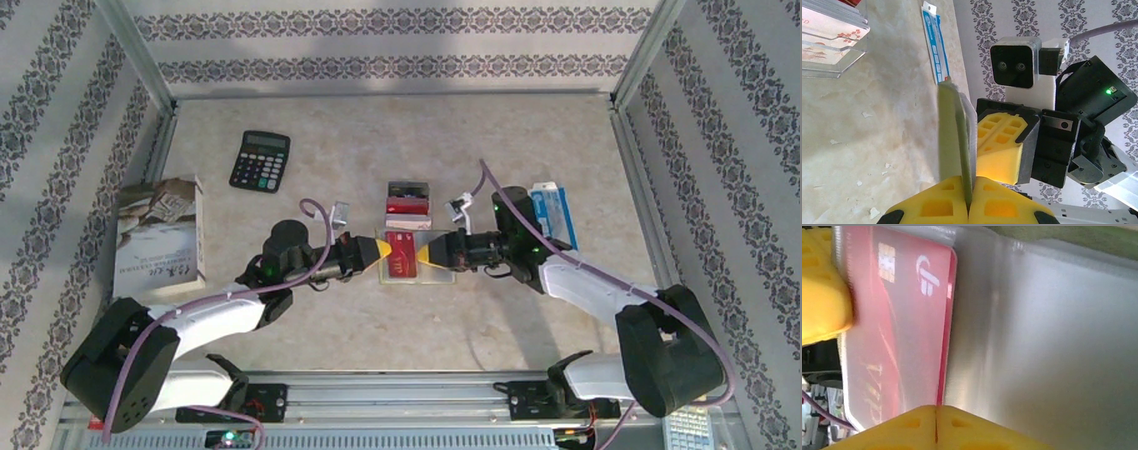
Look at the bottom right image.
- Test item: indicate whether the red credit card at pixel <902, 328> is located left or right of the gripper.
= left
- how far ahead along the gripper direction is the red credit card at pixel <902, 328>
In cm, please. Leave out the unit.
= 2.8
